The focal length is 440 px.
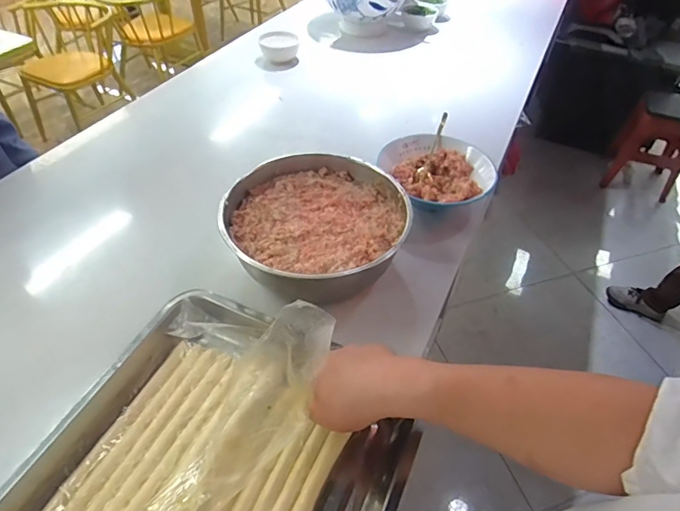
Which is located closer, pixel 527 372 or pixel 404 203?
pixel 527 372

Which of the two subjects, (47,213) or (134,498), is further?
(47,213)

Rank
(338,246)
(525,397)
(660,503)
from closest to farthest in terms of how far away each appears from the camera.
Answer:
(660,503), (525,397), (338,246)

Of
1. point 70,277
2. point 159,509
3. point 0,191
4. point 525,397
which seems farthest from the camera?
point 0,191

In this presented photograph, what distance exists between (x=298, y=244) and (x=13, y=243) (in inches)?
22.40

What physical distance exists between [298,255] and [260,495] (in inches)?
11.28

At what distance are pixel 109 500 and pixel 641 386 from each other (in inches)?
19.51

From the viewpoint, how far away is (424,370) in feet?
1.28

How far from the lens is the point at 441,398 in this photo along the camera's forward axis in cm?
38.1

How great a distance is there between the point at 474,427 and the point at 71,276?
0.68 metres

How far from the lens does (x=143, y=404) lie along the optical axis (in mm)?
501

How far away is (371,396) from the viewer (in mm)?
401

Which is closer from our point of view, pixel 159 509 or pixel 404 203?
pixel 159 509

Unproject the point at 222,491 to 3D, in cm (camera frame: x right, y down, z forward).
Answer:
(-11.6, 23.3, 43.8)

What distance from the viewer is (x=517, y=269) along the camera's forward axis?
2.47 meters

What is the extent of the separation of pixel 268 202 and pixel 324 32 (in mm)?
1094

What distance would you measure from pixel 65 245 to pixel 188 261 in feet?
0.95

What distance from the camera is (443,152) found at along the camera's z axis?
84.7cm

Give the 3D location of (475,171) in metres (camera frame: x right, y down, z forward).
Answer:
(0.252, -0.155, 0.825)

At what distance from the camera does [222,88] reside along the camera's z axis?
4.123 ft

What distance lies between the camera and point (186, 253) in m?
0.71

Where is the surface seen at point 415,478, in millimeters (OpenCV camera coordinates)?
(263, 771, 1538)

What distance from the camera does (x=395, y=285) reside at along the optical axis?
69.2cm
